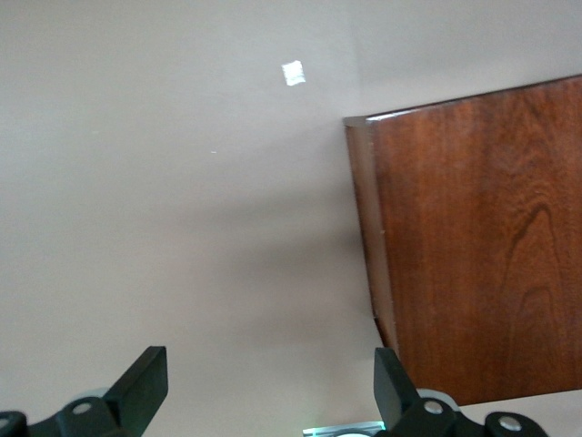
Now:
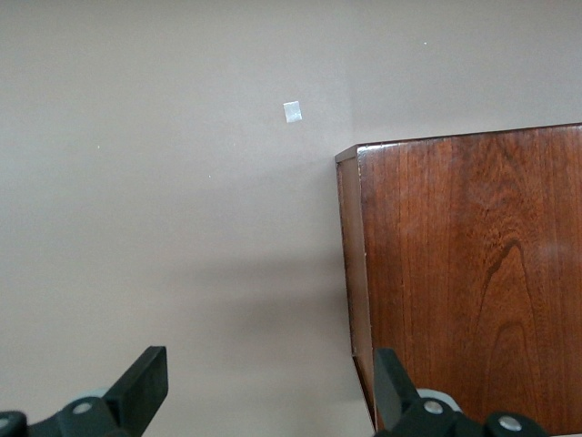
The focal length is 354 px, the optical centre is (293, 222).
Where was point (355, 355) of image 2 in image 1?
[376, 317]
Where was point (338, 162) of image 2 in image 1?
[347, 126]
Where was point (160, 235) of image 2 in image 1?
[171, 216]
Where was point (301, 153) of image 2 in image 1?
[306, 118]
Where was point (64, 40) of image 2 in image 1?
[37, 17]
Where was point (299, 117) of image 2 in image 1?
[301, 79]
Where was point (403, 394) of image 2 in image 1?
on the gripper
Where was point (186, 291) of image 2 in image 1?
[205, 269]
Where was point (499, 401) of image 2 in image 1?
[524, 362]
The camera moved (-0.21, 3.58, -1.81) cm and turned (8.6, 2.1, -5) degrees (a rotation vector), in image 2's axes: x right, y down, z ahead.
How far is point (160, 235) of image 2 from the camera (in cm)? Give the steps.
In image 1: (171, 216)
Lens distortion: small
With the camera's turn undone = (171, 216) rotated by (-8.6, -2.1, 5) degrees = (154, 258)
Disparity in y = 258 - 235 = 23 px
Pixels from centre = 258 - 222 = 36 px
Depth = (focal length * move down - pixels from centre * move ahead) / disparity = (354 * 3.58 - 36 * (-1.81)) / 23 = (1267.32 - (-65.16)) / 23 = 1332.48 / 23 = 57.9 cm
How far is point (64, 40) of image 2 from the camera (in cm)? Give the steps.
In image 1: (37, 17)
Lens distortion: small
With the camera's turn undone = (37, 17) rotated by (-8.6, -2.1, 5) degrees = (53, 58)
Disparity in y = 58 - 40 = 18 px
Pixels from centre = 58 - 222 = -164 px
Depth = (focal length * move down - pixels from centre * move ahead) / disparity = (354 * 3.58 - (-164) * (-1.81)) / 18 = (1267.32 - 296.84) / 18 = 970.48 / 18 = 53.9 cm
